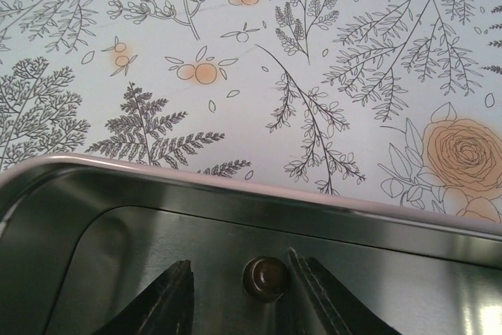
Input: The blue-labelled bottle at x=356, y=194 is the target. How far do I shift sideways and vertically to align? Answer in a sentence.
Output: I'd need a view that shows the blue-labelled bottle, and this one doesn't.
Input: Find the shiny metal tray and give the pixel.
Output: x=153, y=192
